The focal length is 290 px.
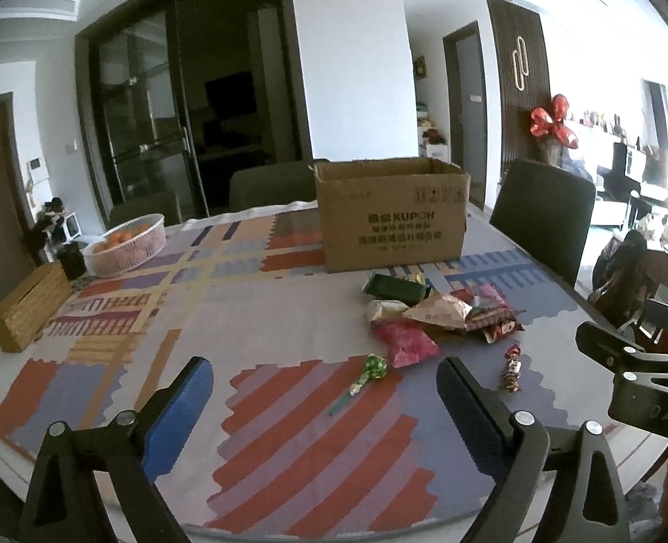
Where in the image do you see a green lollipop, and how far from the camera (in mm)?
(370, 372), 262 mm

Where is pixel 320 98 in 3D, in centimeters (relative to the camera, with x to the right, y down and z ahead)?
(-6.6, -92.4, 131.5)

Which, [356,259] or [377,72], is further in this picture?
[377,72]

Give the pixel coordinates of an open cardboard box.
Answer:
[393,215]

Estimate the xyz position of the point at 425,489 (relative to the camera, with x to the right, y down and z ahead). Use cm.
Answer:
(7.3, 16.7, 16.4)

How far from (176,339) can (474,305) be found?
40.1 cm

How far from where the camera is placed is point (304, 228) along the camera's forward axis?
64.4 cm

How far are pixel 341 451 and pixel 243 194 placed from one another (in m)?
0.886

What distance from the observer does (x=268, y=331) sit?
34.8 centimetres

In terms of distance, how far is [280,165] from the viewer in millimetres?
939

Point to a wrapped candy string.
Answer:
(511, 367)

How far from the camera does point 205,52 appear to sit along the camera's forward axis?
123.3cm

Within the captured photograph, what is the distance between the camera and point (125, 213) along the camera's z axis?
0.858m

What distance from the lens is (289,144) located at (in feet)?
5.120

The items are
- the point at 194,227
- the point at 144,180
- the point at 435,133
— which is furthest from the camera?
the point at 435,133

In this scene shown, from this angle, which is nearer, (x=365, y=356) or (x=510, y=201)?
(x=365, y=356)

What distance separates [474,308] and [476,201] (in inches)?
125.20

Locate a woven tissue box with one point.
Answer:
(27, 307)

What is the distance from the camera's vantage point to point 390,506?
0.511 feet

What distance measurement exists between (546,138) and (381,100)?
1.876 metres

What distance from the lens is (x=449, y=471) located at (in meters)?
0.173
